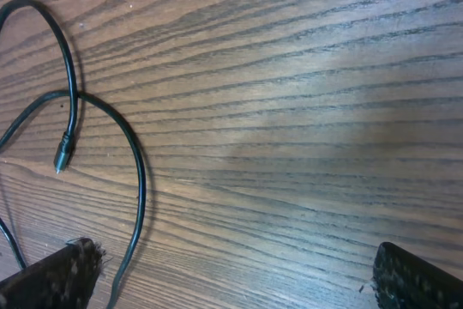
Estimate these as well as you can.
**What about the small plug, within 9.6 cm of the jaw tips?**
no

